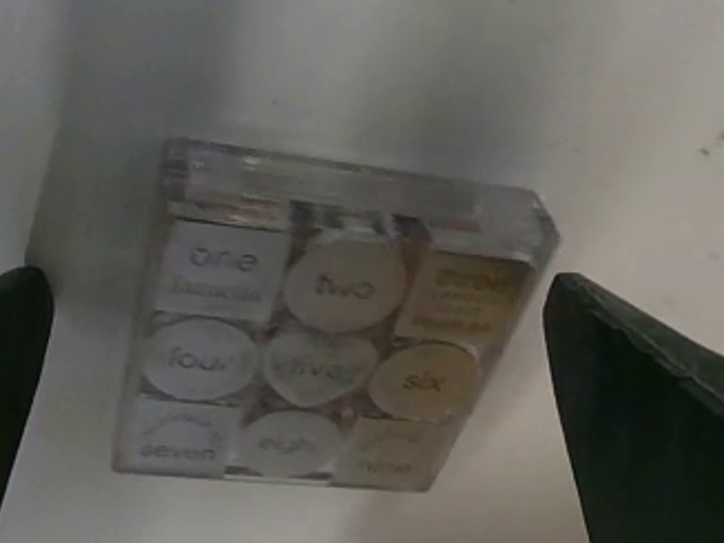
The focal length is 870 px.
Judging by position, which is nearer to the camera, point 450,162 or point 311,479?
point 450,162

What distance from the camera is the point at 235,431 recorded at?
15.8 centimetres

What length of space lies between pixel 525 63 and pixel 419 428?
69mm

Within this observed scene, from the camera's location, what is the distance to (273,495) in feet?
0.65

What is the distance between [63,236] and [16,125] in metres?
0.02

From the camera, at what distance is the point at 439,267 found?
0.14 meters

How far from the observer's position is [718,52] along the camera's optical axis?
0.440 feet

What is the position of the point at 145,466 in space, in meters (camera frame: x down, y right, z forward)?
(0.036, -0.040, 0.163)

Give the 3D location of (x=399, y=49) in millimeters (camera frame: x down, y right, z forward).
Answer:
(-33, 6, 127)

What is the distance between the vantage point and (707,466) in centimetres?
9.0

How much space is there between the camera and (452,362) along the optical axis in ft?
0.50

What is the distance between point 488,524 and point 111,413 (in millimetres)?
97

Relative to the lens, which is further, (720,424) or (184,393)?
(184,393)

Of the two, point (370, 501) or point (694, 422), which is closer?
point (694, 422)

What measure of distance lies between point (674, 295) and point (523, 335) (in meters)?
0.03

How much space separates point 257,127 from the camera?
13.3cm

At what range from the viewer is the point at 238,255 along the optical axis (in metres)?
0.13

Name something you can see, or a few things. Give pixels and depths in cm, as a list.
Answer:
- square palette (319, 351): 14.6 cm
